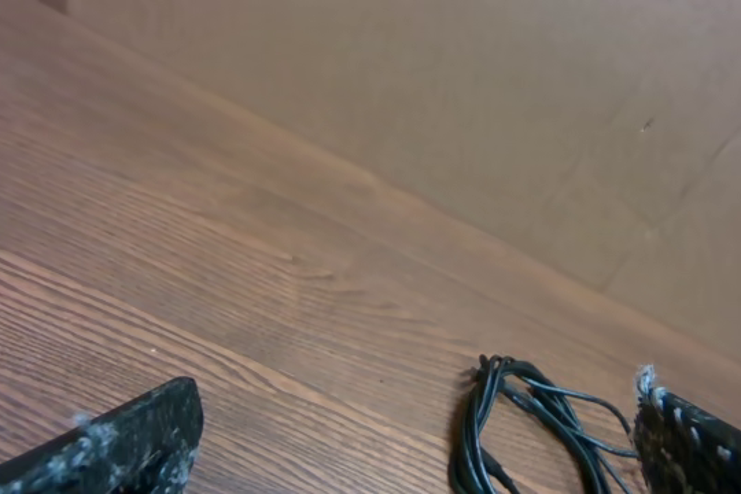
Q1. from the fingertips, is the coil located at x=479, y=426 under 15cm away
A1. No.

